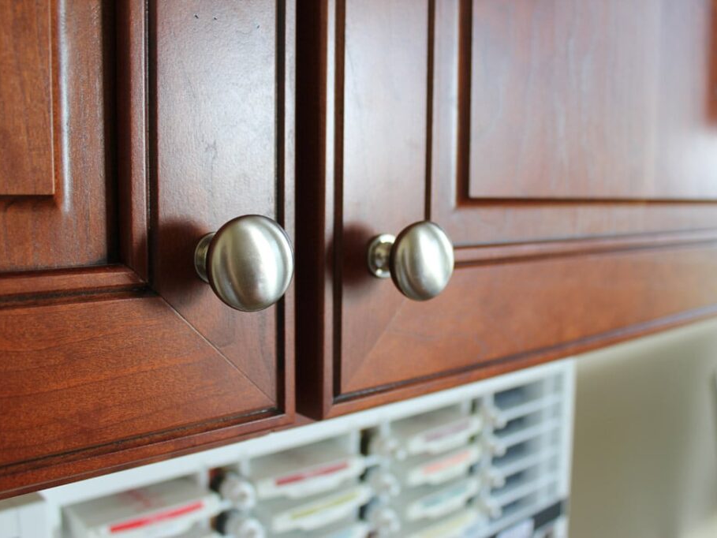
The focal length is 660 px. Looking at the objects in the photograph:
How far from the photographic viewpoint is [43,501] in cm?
40

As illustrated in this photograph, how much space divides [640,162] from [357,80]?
30cm

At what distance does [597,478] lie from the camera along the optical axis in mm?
1105

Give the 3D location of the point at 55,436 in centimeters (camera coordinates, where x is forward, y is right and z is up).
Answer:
(24, -11, -6)

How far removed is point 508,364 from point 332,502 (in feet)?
0.71

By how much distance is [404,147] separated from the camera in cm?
35

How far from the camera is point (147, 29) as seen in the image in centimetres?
25

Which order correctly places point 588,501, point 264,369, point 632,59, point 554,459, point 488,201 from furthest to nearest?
point 588,501 → point 554,459 → point 632,59 → point 488,201 → point 264,369

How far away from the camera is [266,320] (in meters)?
0.30

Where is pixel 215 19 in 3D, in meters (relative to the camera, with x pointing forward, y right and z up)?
(0.27, -0.06, 0.10)

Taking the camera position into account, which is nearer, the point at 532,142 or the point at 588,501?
the point at 532,142

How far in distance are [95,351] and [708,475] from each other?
1435 mm

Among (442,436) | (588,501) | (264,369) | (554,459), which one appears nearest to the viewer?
(264,369)

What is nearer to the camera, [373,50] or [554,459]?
[373,50]

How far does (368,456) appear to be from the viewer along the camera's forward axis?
599 millimetres

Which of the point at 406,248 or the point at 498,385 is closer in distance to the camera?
the point at 406,248

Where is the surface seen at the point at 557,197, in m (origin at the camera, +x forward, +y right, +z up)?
(0.45, 0.14, 0.05)

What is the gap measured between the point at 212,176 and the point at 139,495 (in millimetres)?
277

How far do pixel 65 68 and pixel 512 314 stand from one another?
0.29m

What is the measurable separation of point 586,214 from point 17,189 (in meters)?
0.38

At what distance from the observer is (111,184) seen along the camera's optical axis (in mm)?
256

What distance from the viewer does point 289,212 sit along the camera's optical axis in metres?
0.30

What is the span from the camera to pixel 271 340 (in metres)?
0.30
